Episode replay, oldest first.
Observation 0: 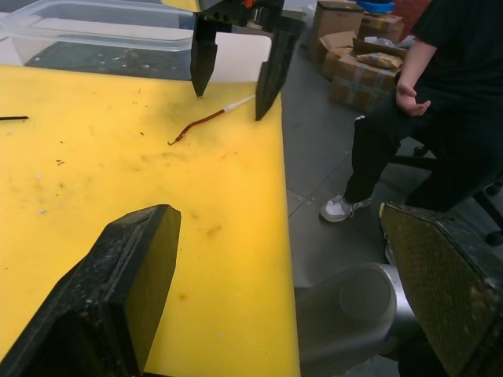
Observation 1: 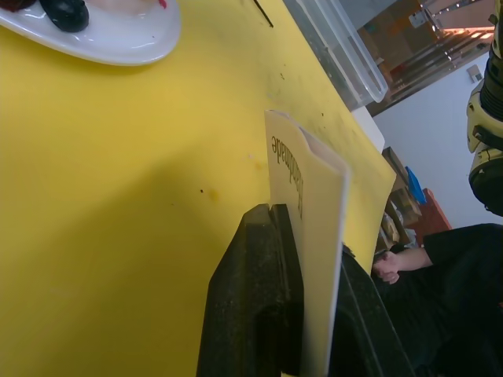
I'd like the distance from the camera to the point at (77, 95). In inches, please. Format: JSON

{"result_in": 4.0}

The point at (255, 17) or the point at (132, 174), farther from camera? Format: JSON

{"result": "point at (255, 17)"}

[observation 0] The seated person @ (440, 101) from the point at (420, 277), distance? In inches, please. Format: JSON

{"result_in": 40.3}

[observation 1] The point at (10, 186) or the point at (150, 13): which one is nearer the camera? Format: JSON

{"result": "point at (10, 186)"}

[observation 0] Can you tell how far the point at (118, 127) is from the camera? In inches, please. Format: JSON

{"result_in": 9.7}

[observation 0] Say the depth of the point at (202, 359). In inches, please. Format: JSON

{"result_in": 5.1}

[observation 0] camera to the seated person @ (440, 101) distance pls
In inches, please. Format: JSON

{"result_in": 36.1}

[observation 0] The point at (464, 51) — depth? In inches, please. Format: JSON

{"result_in": 33.8}

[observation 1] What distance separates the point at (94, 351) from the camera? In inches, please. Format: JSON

{"result_in": 2.9}

